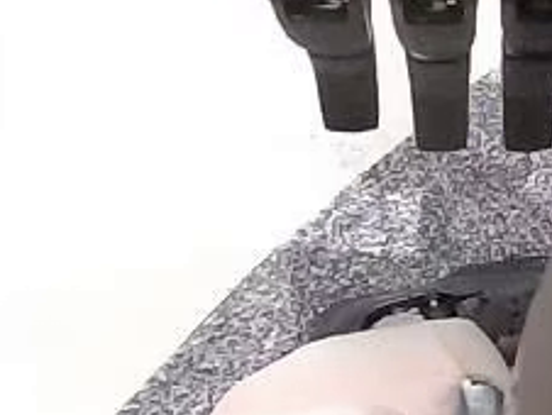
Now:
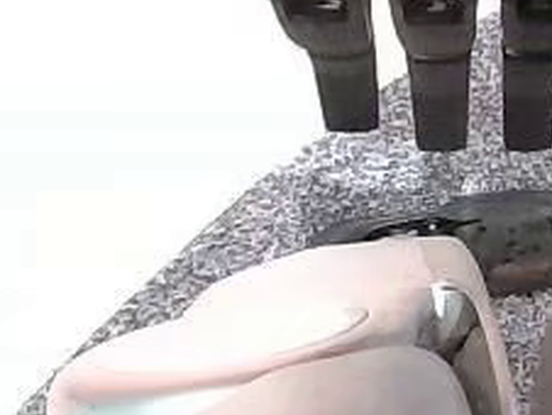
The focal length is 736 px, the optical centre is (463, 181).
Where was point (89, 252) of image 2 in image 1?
[88, 353]
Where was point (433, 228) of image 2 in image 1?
[435, 305]
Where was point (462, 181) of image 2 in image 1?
[461, 251]
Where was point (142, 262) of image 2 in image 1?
[143, 359]
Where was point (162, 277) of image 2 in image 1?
[163, 373]
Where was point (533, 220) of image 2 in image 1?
[534, 287]
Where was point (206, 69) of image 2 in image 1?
[197, 160]
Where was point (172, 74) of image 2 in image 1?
[163, 167]
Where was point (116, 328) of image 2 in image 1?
out of view
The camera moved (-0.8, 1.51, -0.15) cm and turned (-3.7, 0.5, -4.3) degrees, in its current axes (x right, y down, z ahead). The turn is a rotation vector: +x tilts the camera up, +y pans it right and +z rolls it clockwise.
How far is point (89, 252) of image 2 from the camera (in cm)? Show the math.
Same point in image 1: (88, 353)
Lens distortion: small
With the camera's turn undone = (88, 353) rotated by (3.7, -0.5, 4.3) degrees = (74, 276)
Parallax in y = 276 - 252 = 24 px
Pixels from centre = 276 - 181 = 95 px
Depth = (focal length · move down - pixels from centre · move ahead) / parallax = (736 · 1.51 - 95 · (-0.15)) / 24 = (1111.36 - (-14.25)) / 24 = 1125.61 / 24 = 46.9 cm
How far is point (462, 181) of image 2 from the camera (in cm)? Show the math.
Same point in image 1: (461, 251)
Lens distortion: small
With the camera's turn undone = (461, 251) rotated by (3.7, -0.5, 4.3) degrees = (451, 203)
Parallax in y = 203 - 181 = 22 px
Pixels from centre = 203 - 181 = 22 px
Depth = (focal length · move down - pixels from centre · move ahead) / parallax = (736 · 1.51 - 22 · (-0.15)) / 22 = (1111.36 - (-3.3)) / 22 = 1114.66 / 22 = 50.7 cm
